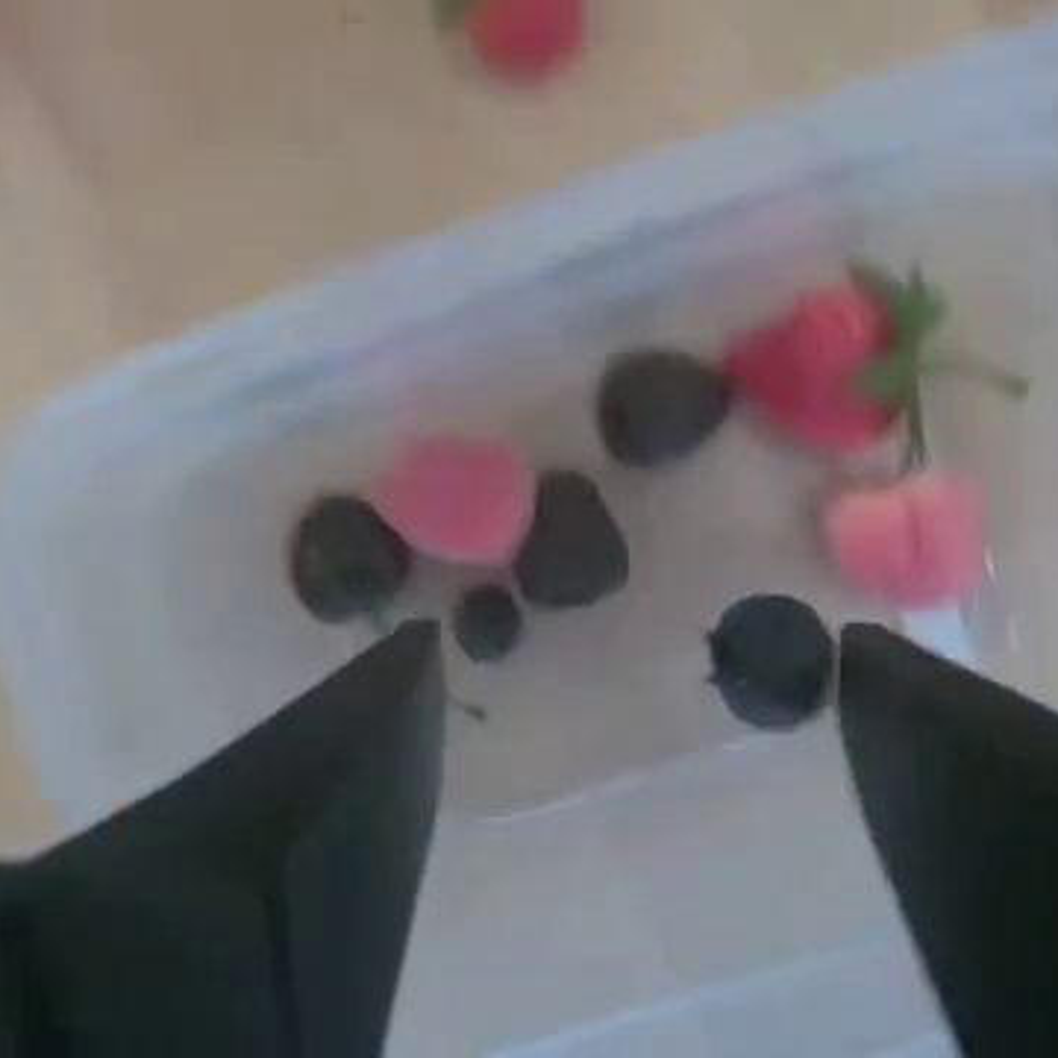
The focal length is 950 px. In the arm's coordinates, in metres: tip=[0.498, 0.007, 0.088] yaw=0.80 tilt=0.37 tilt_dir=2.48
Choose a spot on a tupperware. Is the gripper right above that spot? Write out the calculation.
Tupperware: pixel (207, 427)
Going straight down, the gripper lands at: (628, 622)
Gap right in the image: about -0.089 m
Gap up in the image: about 0.042 m
Image right, in the arm's axes = (cos(yaw), sin(yaw)) = (cos(0.80), sin(0.80)) = (0.697, 0.717)
Image up, in the arm's axes = (-sin(yaw), cos(yaw)) = (-0.717, 0.697)
Move = gap right * image right + gap up * image up = -0.089 * (0.697, 0.717) + 0.042 * (-0.717, 0.697) = (-0.092, -0.035) m
New position = tip + move = (0.498, 0.007) + (-0.092, -0.035) = (0.406, -0.028) m
Distance to move = sqrt((-0.092)^2 + (-0.035)^2) = 0.098 m
Lined up (within 0.02 m)? 0.098 >= 0.02, so no
